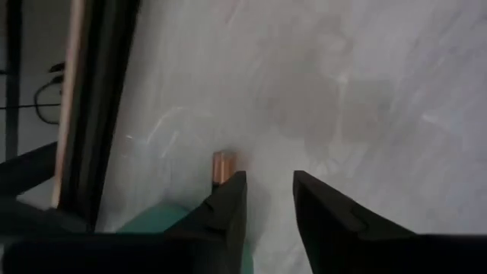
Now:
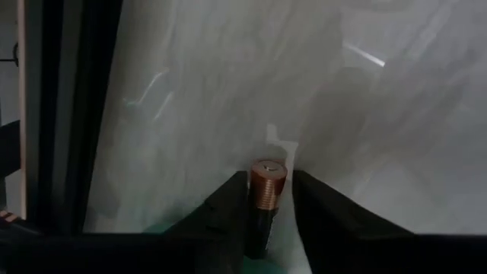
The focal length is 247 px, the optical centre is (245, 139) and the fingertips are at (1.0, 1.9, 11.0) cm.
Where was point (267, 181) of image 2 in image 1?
[222, 163]
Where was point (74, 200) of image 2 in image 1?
[91, 196]
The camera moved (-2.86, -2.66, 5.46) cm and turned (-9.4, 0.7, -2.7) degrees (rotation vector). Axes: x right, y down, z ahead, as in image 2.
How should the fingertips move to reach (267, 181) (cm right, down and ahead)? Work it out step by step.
Same point in image 1: (222, 163)
Lens distortion: small
Corrected for the turn = (222, 163) rotated by (9.4, -0.7, 2.7) degrees = (219, 121)
Shift in y = 121 - 181 = -60 px
Pixels from centre = 121 - 139 = -18 px
Depth = (focal length · move down - pixels from centre · move ahead) / shift = (247 · (-2.66) - (-18) · 5.46) / (-60) = (-657.02 - (-98.28)) / (-60) = -558.74 / (-60) = 9.3 cm
Right of the camera = (x - centre x) · depth / focal length = (267 - 245) · 9.3 / 247 = 0.8 cm
Down from the camera = (y - centre y) · depth / focal length = (181 - 139) · 9.3 / 247 = 1.6 cm
From the fingertips = (right, down, depth) - fingertips = (0.8, 1.6, 9.3) - (1.0, 1.9, 11.0) = (-0.2, -0.3, -1.7) cm
Between the fingers? yes
